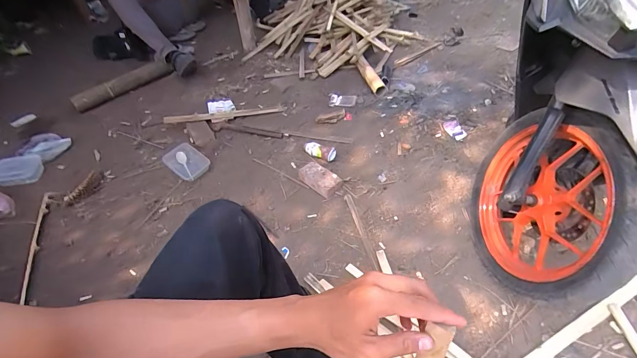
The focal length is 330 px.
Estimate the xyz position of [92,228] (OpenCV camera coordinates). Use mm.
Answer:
(-805, 176, 1190)

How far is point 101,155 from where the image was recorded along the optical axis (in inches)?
58.83

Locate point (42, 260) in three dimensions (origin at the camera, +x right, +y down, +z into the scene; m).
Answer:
(-0.925, 0.273, 1.120)

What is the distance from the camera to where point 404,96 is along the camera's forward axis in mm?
1615

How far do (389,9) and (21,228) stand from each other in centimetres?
237.2

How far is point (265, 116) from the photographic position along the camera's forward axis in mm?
1605

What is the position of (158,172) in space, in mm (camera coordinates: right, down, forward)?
(-652, -28, 1363)

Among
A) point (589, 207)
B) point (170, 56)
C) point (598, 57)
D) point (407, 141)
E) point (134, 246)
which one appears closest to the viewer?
point (598, 57)

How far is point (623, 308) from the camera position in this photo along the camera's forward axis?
86.1 centimetres

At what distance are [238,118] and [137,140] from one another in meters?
0.465

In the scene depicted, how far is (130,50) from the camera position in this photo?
2087 millimetres

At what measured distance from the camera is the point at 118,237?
114.3 centimetres

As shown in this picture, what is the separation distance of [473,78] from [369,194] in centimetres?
97.2

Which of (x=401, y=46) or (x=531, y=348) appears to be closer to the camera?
(x=531, y=348)

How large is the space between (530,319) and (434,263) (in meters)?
0.263

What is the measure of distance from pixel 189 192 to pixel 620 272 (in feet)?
4.037

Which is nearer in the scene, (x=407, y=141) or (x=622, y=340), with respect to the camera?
(x=622, y=340)

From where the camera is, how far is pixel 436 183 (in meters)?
1.218

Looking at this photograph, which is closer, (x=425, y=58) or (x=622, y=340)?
(x=622, y=340)

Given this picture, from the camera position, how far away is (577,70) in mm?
684

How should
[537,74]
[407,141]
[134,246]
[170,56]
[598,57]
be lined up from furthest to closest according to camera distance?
[170,56]
[407,141]
[134,246]
[537,74]
[598,57]

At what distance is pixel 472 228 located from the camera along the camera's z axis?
41.65 inches

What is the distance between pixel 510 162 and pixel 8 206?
1.763 m
